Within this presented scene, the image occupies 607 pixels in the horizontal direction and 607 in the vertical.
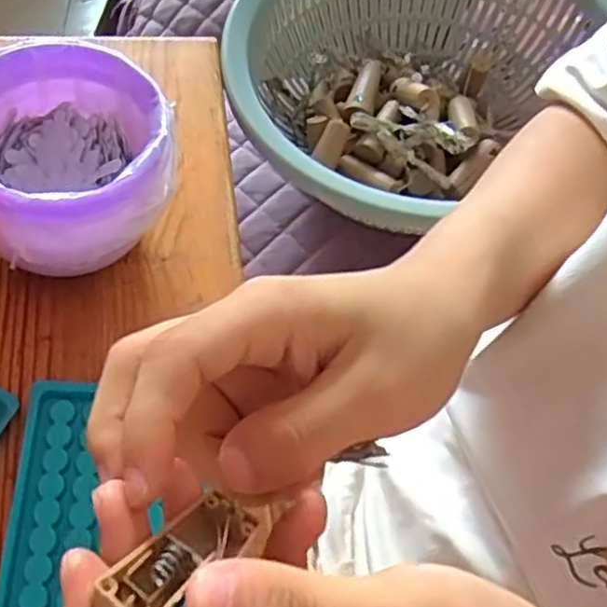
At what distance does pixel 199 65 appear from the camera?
18.84 inches

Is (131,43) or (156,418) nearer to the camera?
(156,418)

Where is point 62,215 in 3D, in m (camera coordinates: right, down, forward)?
(-0.111, -0.040, 0.313)

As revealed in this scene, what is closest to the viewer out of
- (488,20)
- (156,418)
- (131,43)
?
(156,418)

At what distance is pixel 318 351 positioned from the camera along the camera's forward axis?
0.208 m

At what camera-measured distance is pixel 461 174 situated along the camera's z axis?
52.6cm

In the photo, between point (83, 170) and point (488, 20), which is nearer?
point (83, 170)

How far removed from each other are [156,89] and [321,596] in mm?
259

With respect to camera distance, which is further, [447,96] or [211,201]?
[447,96]

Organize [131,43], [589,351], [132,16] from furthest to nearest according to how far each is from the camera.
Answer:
1. [132,16]
2. [131,43]
3. [589,351]

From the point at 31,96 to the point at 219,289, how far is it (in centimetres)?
15.0

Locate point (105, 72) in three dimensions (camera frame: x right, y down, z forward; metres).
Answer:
(-0.106, -0.124, 0.363)

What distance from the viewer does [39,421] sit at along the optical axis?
33.7cm

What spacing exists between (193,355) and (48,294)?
221 mm

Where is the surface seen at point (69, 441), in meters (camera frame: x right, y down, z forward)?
(-0.112, 0.064, 0.337)

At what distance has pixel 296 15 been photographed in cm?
56.7

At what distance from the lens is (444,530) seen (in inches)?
13.35

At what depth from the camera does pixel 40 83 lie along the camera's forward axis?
0.365m

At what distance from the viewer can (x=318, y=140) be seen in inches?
20.75

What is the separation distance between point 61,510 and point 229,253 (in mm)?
166

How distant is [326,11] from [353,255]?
20.8 centimetres

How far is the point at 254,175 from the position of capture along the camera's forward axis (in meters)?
0.587

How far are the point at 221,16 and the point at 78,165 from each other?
0.372 metres
